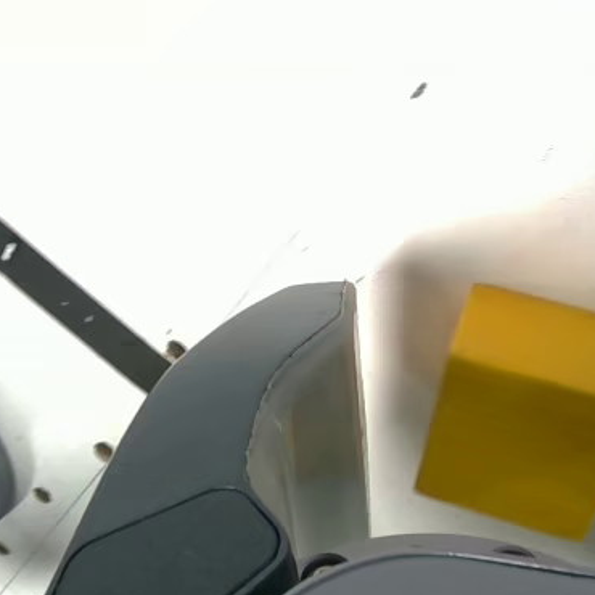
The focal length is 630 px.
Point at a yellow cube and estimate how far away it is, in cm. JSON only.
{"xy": [539, 410], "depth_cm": 12.8}
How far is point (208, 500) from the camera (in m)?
0.07
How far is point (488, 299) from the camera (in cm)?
15.4
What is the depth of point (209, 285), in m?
0.19
